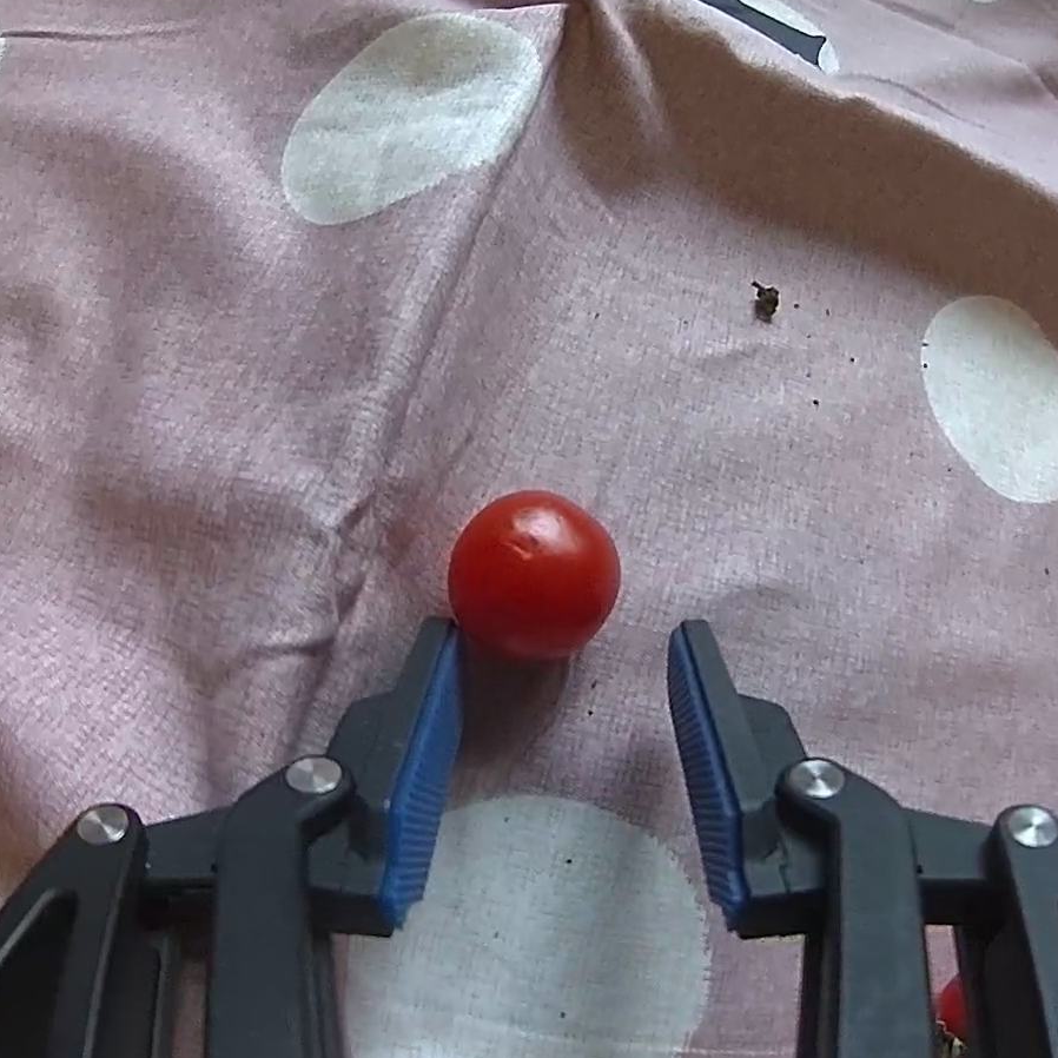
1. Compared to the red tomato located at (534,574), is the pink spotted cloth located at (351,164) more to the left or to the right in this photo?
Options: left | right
left
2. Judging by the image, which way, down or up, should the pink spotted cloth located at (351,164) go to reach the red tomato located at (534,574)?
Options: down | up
down
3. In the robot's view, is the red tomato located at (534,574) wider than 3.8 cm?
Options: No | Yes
No
